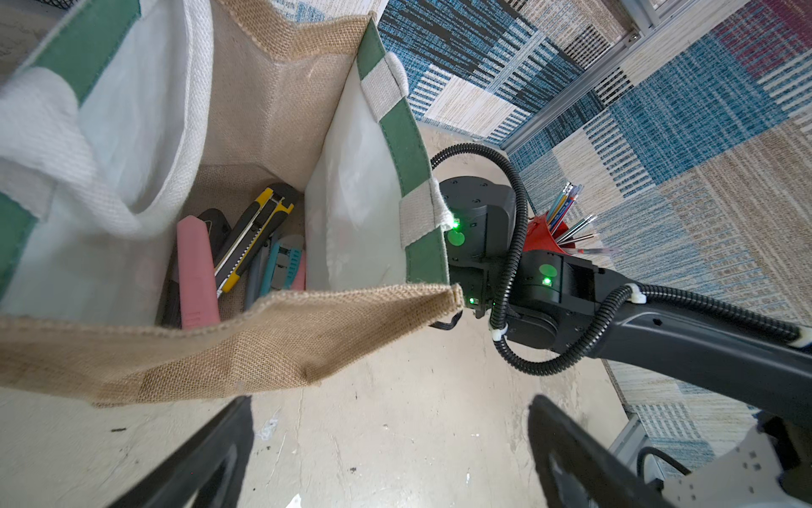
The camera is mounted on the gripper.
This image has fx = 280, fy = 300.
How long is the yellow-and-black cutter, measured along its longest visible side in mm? Approximately 132 mm.
